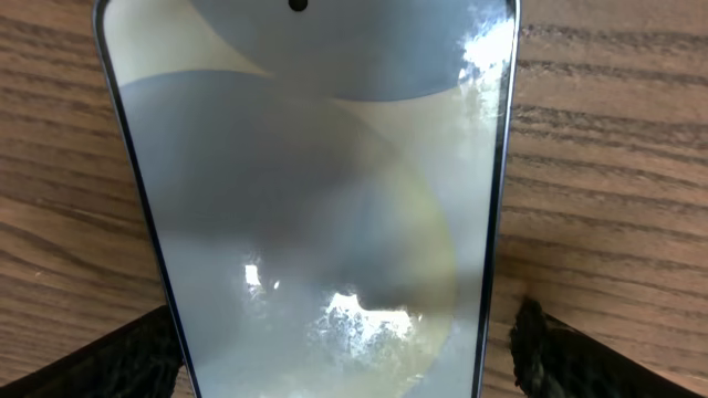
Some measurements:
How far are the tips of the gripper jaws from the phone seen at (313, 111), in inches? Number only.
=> 2.2
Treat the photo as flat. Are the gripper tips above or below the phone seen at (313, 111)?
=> below
